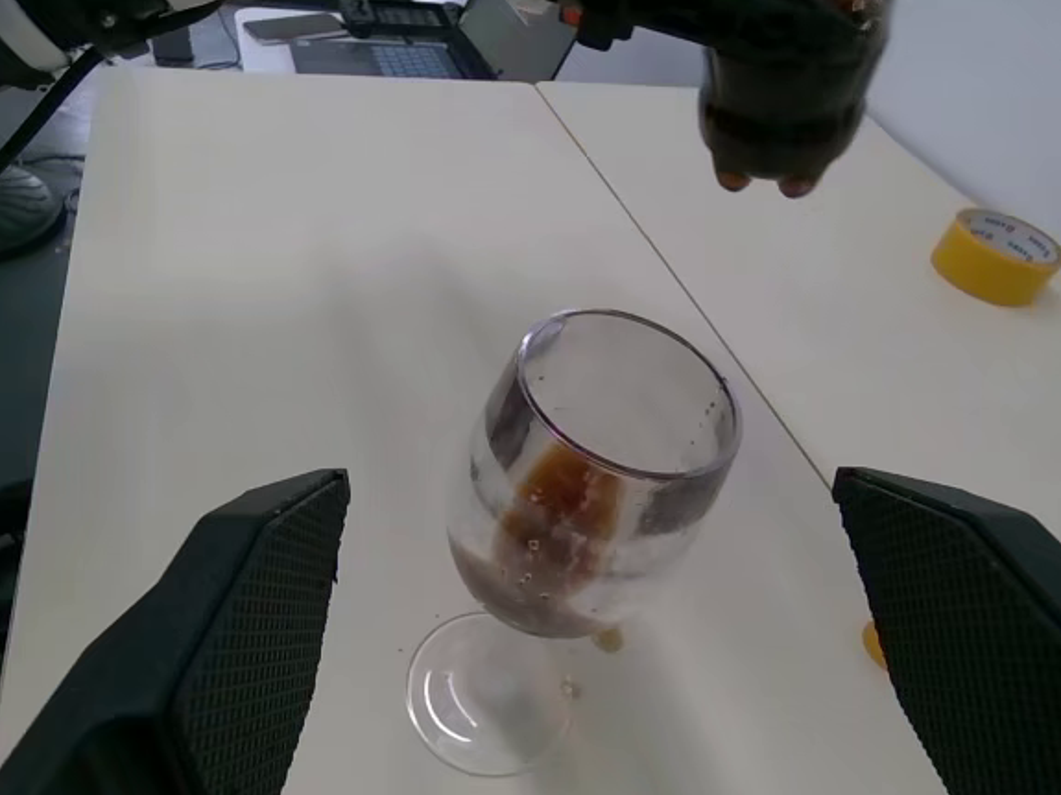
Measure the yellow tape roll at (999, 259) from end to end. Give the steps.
Physical span ≈ 8.4 cm
Edges: (947, 228), (1045, 287)
Span in pixels = √((1045 - 947)² + (287 - 228)²) = 114 px
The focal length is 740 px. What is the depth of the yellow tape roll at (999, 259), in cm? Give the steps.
Distance = focal length · physical span / span in pixels = 740 · 8.4 / 114 = 54.5 cm
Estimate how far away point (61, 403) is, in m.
0.362
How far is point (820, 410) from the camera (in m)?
0.441
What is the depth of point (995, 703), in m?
0.070
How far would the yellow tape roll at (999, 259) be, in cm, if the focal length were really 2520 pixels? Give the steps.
Distance = focal length · physical span / span in pixels = 2520 · 8.4 / 114 = 185.7 cm
